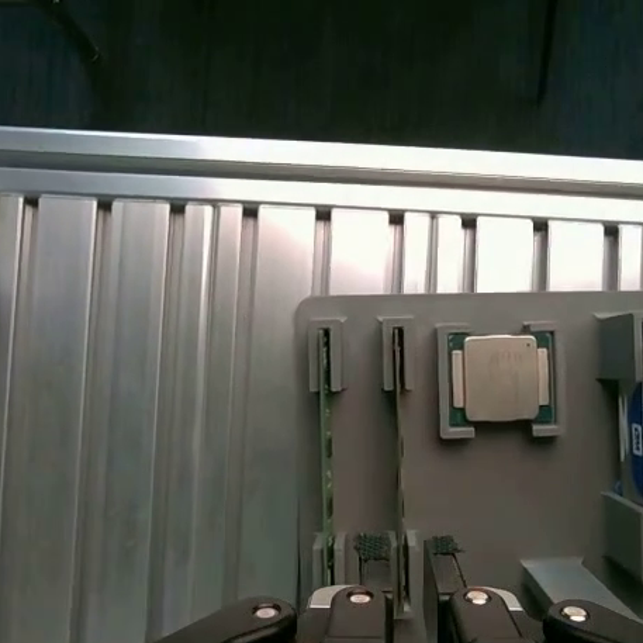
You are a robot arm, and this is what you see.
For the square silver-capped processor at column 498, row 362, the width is 3.7 cm.
